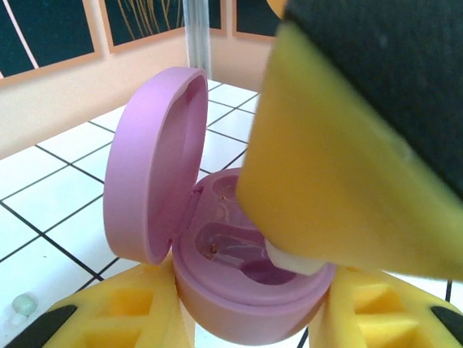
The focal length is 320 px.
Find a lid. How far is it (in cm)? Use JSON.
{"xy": [139, 187], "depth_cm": 5.3}
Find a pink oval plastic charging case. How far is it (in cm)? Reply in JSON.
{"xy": [250, 302], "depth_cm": 6.2}
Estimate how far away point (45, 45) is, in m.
0.507
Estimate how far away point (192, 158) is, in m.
0.105
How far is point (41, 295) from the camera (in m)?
0.304
